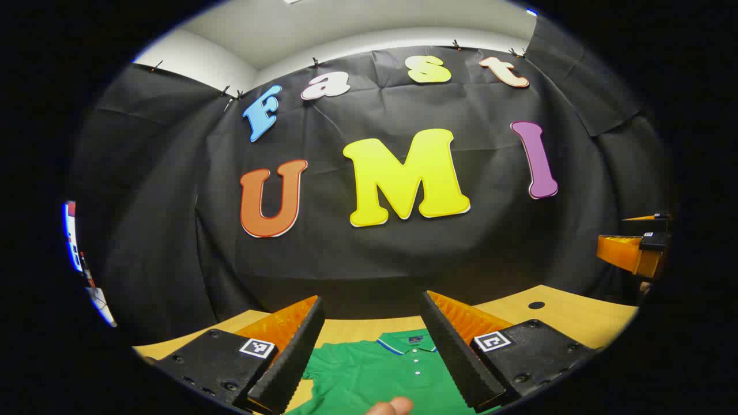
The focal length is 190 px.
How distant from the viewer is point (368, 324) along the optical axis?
43.7cm

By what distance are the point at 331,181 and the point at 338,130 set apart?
0.727 feet

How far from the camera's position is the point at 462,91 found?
0.51 metres

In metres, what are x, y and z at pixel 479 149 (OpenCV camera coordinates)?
(0.345, -0.210, 0.465)

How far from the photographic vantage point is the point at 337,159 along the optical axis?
575 millimetres

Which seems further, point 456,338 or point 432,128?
point 432,128

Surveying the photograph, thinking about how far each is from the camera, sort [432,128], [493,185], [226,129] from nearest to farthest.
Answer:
[493,185] → [432,128] → [226,129]

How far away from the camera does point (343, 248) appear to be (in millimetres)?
503

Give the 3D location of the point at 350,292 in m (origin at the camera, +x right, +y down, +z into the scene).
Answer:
(-0.054, 0.274, 0.477)

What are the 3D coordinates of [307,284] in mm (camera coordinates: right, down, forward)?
(-186, 260, 491)

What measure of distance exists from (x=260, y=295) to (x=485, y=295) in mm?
763

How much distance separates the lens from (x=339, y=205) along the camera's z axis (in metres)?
0.54

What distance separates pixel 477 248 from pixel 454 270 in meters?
0.10

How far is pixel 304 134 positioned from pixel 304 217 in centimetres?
35.8

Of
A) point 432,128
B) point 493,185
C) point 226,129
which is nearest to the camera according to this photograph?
point 493,185

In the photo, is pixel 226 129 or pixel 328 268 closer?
pixel 328 268

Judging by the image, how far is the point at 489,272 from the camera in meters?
0.42

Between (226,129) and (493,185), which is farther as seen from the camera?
(226,129)

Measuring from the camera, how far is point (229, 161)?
60.8 centimetres

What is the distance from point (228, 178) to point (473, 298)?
103.0 centimetres

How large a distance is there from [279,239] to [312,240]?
11.8 cm

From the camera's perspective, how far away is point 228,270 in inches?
20.56

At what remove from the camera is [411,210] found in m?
0.49
